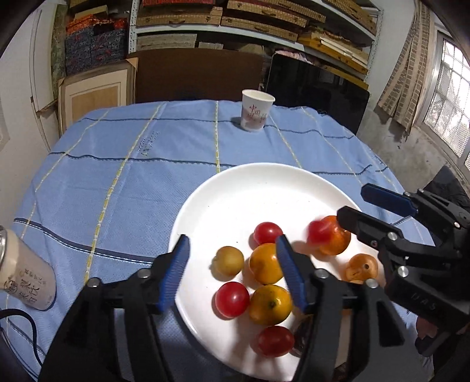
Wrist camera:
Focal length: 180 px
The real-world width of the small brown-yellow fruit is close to 2.7 cm.
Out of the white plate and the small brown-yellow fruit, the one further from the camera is the white plate.
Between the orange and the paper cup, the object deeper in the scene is the paper cup.
